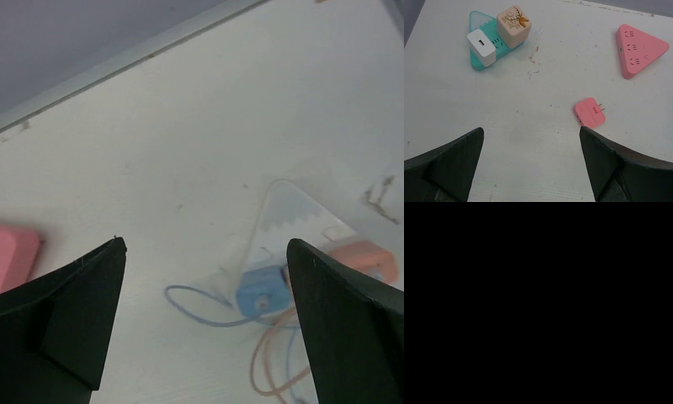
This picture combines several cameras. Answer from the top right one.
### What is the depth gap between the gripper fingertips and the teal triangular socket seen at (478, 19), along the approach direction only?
30.7 cm

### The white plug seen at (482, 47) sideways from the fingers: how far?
10.2 cm to the left

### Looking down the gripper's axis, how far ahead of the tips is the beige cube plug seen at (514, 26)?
25.2 cm

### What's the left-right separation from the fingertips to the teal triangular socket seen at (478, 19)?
13.3 cm to the left

